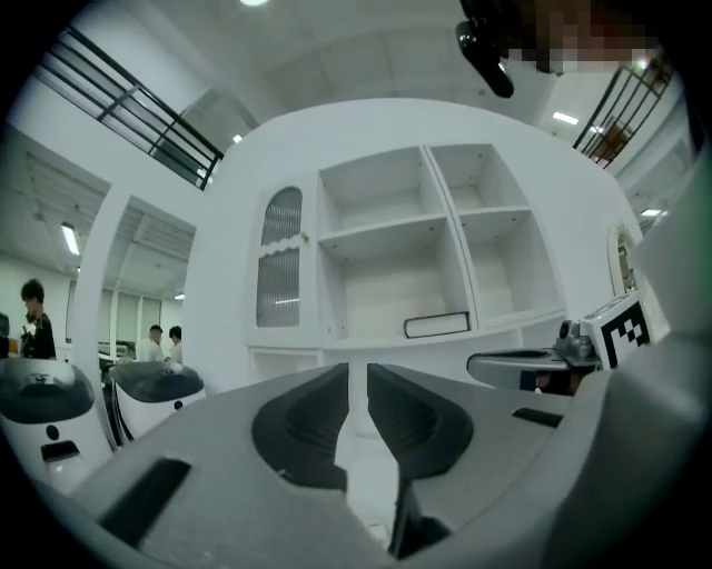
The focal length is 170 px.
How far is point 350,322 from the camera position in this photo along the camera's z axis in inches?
26.81

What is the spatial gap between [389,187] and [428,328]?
24.67 inches

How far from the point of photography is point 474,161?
1.676ft

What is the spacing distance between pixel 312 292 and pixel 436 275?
1.549 ft

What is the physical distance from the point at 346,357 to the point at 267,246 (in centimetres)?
51.9

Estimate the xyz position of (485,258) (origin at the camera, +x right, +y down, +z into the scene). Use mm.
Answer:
(530, -94, 583)

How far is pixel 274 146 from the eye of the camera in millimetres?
1222

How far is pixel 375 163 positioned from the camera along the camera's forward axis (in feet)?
1.880

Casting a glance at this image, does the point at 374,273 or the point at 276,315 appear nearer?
the point at 276,315

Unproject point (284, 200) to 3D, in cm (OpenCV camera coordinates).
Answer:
(-28.3, -31.9, 59.4)

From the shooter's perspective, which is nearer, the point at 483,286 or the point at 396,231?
the point at 396,231

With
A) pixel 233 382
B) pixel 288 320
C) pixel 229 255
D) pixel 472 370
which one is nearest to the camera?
pixel 472 370

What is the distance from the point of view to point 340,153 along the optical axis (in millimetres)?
923

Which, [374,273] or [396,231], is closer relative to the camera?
[396,231]

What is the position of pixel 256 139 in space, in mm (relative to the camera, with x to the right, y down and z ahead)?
(-1159, -1657, 1428)

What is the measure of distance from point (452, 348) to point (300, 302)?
576mm

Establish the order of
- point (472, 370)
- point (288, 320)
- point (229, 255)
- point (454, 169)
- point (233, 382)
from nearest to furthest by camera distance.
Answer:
1. point (472, 370)
2. point (288, 320)
3. point (454, 169)
4. point (233, 382)
5. point (229, 255)

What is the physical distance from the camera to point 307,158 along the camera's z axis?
1.008m

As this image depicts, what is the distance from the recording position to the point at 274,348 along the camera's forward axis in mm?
485

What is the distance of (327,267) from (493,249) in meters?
0.674

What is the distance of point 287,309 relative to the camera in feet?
1.613

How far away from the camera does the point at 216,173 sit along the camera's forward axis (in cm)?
156.0

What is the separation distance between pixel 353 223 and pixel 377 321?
1.513ft
